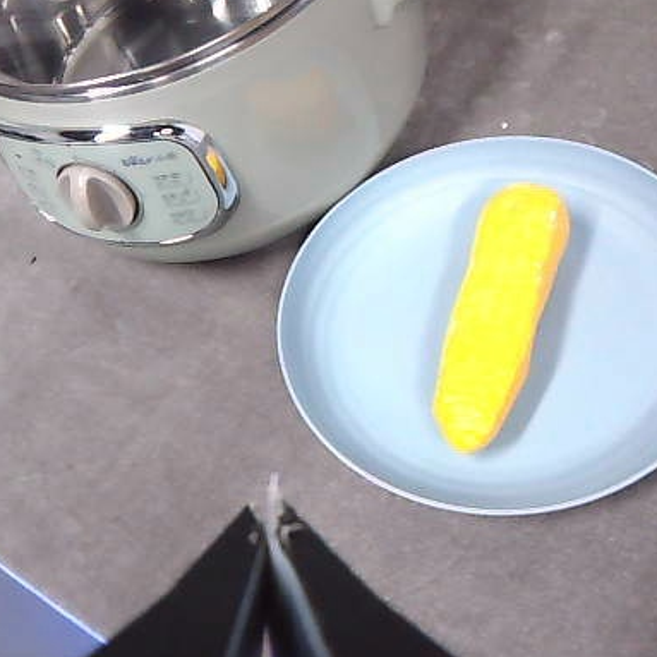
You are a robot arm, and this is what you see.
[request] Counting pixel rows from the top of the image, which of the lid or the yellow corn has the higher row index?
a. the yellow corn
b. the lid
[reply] a
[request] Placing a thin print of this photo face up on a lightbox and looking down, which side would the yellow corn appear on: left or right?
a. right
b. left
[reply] a
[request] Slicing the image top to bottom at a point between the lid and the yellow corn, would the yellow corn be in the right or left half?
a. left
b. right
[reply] b
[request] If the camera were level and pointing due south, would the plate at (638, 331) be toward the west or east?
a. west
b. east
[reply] a
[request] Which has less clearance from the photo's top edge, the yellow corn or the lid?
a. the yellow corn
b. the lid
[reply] b
